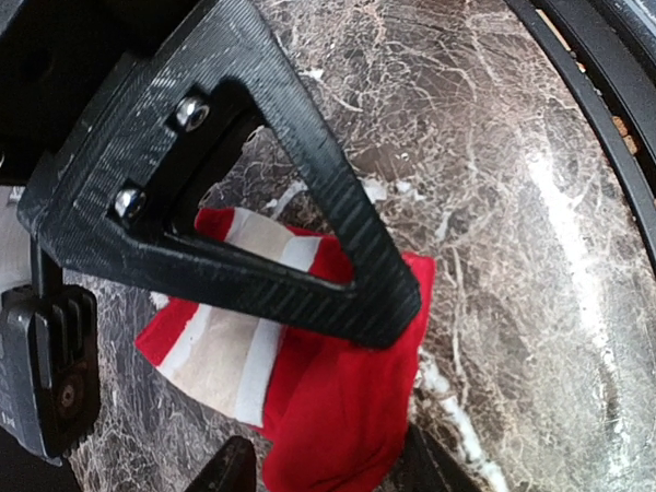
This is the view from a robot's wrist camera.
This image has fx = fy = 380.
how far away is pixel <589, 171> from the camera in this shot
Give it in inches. 4.4 inches
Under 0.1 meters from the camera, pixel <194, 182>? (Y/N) Y
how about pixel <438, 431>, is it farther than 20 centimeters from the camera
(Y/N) N
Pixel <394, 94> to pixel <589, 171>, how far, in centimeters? 8.6 centimeters
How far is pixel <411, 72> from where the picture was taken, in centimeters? 15.1 centimeters
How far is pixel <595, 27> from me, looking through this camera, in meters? 0.119 meters
